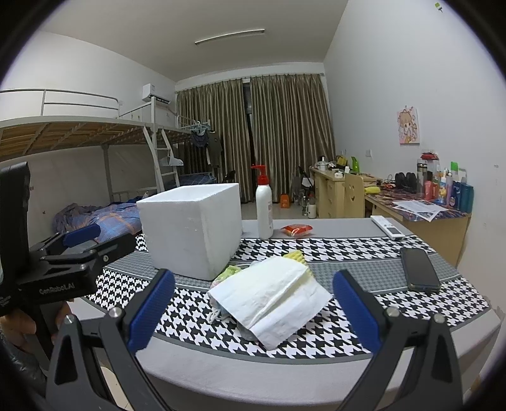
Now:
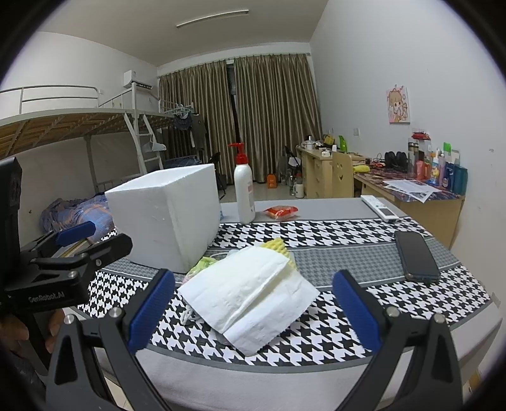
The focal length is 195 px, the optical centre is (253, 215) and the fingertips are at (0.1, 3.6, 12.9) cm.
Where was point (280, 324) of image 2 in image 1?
[298, 321]
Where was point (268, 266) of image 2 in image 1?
[290, 272]
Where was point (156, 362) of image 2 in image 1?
[184, 355]
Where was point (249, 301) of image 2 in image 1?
[273, 301]
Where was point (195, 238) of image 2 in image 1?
[221, 250]
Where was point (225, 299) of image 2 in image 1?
[253, 299]
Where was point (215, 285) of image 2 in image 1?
[243, 288]
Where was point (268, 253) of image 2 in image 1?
[290, 261]
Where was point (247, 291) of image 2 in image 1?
[272, 293]
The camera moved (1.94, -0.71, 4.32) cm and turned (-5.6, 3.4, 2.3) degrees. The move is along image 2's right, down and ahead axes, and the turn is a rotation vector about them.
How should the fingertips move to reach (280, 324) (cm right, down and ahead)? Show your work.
Match in image 1: (298, 321)
Lens distortion: too large to triangulate
Depth by eye: about 18.3 cm
Right of the camera: about 2.9 cm
Down from the camera: about 11.6 cm
Offset = (right, down, depth) - fingertips = (2.9, 11.6, 18.3) - (0.1, 3.6, 12.9) = (2.8, 8.0, 5.4) cm
Between the fingers? no
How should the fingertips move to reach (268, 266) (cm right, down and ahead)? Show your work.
Match in image 1: (290, 272)
Lens distortion: too large to triangulate
Depth by eye: about 21.2 cm
Right of the camera = (x - centre x) * depth / focal length = (268 - 253) * 21.2 / 195 = 1.6 cm
Down from the camera = (y - centre y) * depth / focal length = (266 - 215) * 21.2 / 195 = 5.5 cm
Offset = (right, down, depth) - fingertips = (1.6, 5.5, 21.2) - (0.1, 3.6, 12.9) = (1.5, 1.9, 8.3) cm
Between the fingers? no
